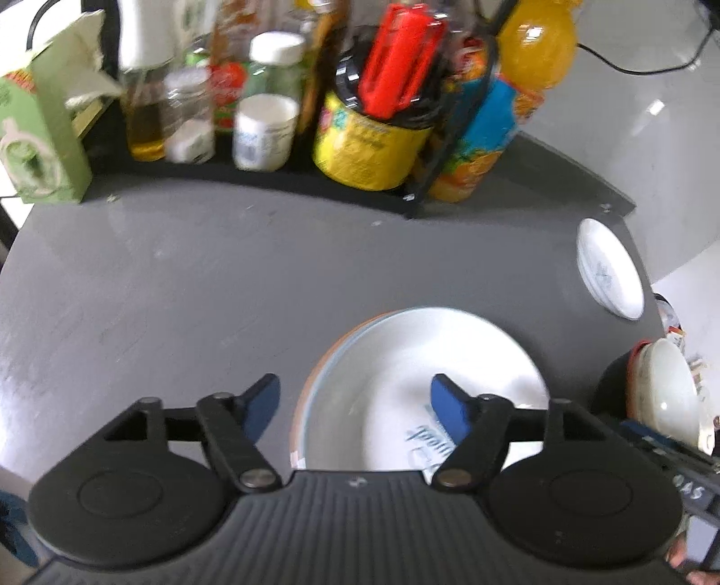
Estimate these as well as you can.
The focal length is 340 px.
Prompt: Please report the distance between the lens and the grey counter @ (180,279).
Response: approx. 24.9 centimetres

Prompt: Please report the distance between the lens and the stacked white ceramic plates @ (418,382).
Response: approx. 26.1 centimetres

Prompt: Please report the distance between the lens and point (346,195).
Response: approx. 31.8 centimetres

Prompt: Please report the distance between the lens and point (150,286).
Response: approx. 23.8 centimetres

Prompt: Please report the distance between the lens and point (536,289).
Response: approx. 36.6 centimetres

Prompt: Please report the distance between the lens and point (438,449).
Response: approx. 24.4 centimetres

